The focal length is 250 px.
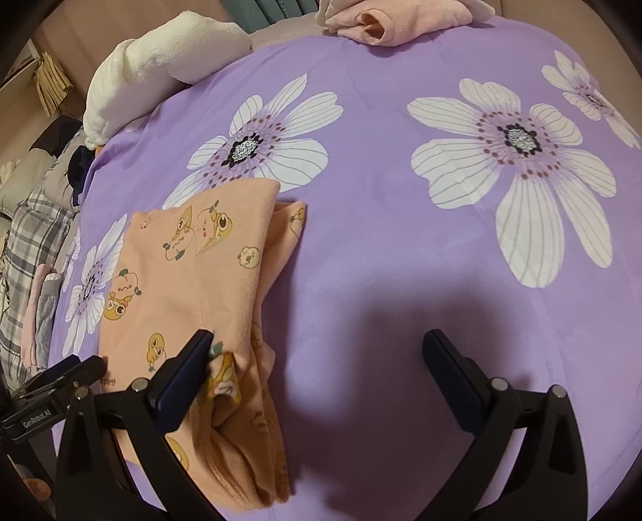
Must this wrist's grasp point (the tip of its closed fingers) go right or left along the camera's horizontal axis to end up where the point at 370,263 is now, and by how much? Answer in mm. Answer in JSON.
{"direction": "right", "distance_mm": 27}

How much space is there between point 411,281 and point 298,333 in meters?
0.068

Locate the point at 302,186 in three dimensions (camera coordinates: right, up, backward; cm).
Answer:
(-1.6, 6.1, -19.3)

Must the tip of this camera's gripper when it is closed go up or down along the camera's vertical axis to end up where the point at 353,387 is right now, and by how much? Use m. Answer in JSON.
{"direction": "down", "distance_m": 0.026}

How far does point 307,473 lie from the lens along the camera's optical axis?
0.301 ft

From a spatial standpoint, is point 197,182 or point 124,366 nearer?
point 124,366

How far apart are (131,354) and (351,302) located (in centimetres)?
16.1

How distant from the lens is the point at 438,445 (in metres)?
0.083

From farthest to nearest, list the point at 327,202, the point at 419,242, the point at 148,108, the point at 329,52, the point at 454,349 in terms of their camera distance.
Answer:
the point at 148,108 → the point at 329,52 → the point at 327,202 → the point at 419,242 → the point at 454,349

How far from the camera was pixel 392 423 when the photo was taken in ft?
0.316

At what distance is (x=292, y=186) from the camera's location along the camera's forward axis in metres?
0.197

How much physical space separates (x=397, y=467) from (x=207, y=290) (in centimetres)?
14.0

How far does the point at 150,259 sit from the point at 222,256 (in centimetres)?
10.4

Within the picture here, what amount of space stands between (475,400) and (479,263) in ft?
0.271

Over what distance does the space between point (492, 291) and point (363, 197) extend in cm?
10.5

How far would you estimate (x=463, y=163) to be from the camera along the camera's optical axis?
6.00 inches

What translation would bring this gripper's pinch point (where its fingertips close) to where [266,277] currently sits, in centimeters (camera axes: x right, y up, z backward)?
(-3.5, 2.7, -1.7)

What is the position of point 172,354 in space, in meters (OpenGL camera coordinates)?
(-0.086, -0.053, -0.116)

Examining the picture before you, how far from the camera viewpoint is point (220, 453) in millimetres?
81

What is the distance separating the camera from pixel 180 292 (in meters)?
0.147

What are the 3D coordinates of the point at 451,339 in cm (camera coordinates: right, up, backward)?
(6.4, -3.8, -10.7)

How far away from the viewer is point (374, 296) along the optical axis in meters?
0.131

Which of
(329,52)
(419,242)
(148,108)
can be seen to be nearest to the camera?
(419,242)

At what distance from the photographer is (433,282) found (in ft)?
0.405

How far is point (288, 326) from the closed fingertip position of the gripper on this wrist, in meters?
0.022

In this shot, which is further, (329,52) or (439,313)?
(329,52)

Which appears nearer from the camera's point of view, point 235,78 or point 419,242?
point 419,242
